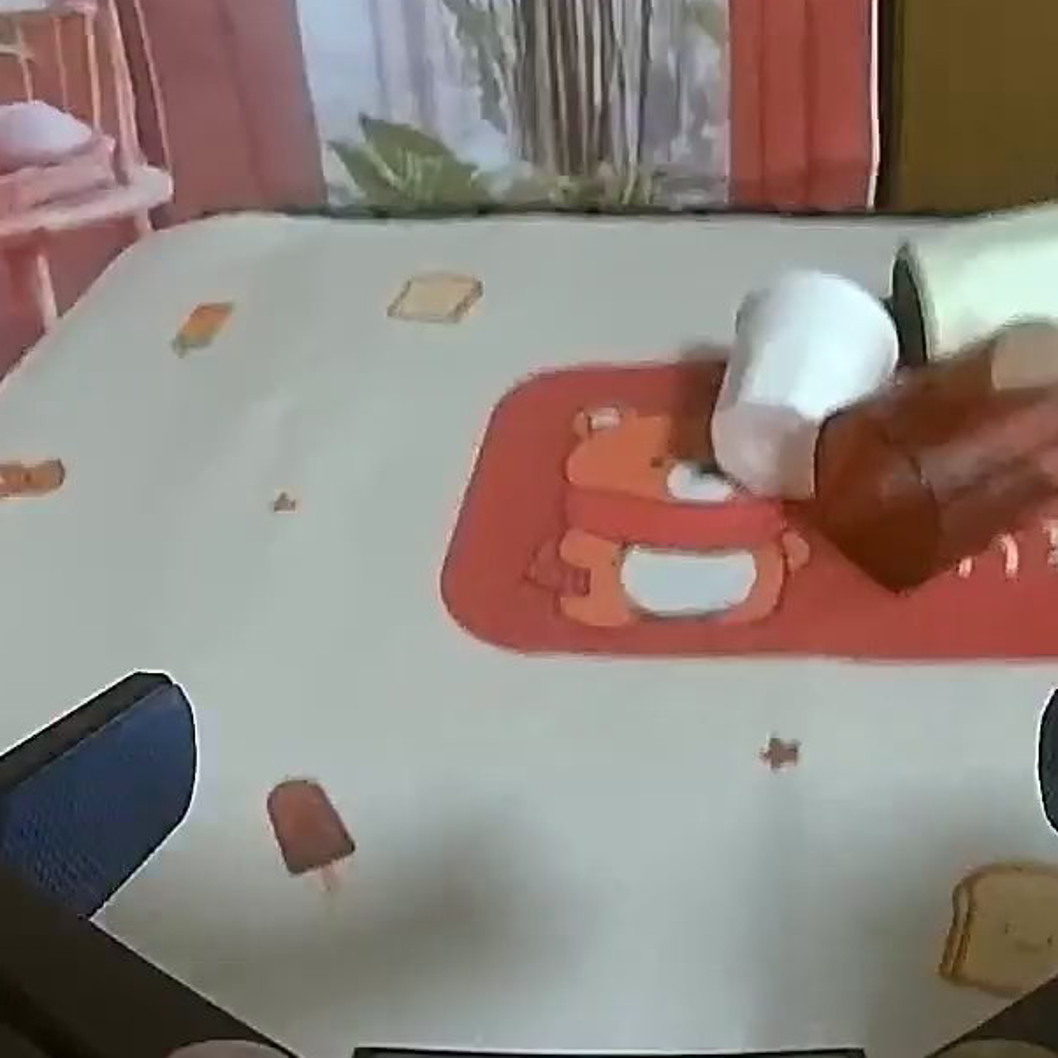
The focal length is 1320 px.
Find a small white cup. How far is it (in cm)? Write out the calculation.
Position in the image: (819, 345)
Edge pixels: (726, 475), (853, 283)
Span in pixels = sqrt((853 - 726)**2 + (475 - 283)**2) = 230 px
Actual span ~ 8.5 cm
Distance = focal length * actual span / span in pixels = 1320 * 8.5 / 230 = 48.8 cm
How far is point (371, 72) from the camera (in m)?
0.823
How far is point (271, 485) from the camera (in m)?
0.487
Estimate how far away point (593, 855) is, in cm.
34.0
